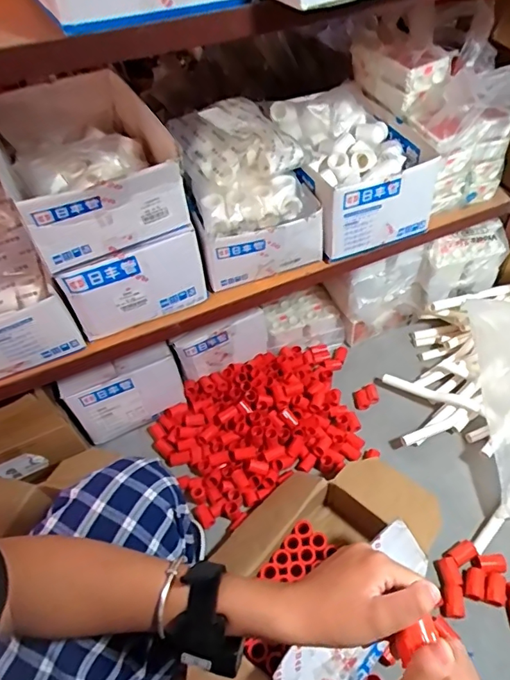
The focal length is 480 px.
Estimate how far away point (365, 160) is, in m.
0.794
